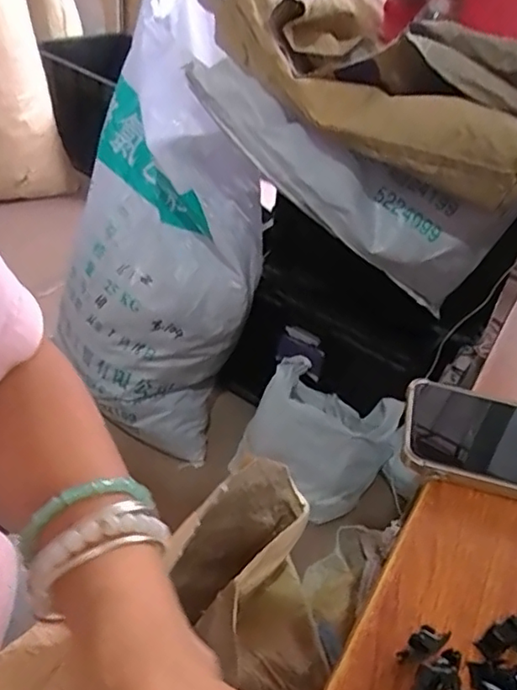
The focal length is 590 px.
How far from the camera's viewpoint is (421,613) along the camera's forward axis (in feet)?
0.911

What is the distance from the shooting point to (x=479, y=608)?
0.934 ft

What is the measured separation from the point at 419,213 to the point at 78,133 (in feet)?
4.460

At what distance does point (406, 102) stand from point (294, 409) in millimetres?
516

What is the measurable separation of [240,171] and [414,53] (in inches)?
13.80

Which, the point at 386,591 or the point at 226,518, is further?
the point at 226,518

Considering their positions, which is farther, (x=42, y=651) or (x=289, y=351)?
(x=289, y=351)

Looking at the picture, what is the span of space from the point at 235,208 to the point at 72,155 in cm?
109.6

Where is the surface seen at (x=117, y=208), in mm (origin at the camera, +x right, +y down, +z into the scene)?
(-222, -213, 963)

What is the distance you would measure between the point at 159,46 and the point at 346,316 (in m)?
0.483

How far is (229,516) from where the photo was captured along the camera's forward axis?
0.351 meters

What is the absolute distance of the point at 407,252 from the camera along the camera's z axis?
2.623ft

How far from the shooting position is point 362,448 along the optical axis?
3.232ft

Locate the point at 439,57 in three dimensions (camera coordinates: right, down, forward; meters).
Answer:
(0.213, -0.336, 0.712)

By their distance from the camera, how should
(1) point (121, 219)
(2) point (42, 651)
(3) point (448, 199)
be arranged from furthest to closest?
(1) point (121, 219), (3) point (448, 199), (2) point (42, 651)

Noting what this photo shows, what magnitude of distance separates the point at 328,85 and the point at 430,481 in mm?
580

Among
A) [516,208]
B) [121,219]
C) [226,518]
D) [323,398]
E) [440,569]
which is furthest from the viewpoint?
[323,398]

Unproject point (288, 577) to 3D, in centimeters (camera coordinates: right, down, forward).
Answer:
(2.0, 15.1, 37.1)

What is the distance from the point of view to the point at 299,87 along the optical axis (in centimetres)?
71.3

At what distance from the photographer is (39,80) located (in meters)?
1.604

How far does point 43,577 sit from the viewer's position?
0.229 m

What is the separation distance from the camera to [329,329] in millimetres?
1033

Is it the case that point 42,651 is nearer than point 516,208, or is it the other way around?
point 42,651
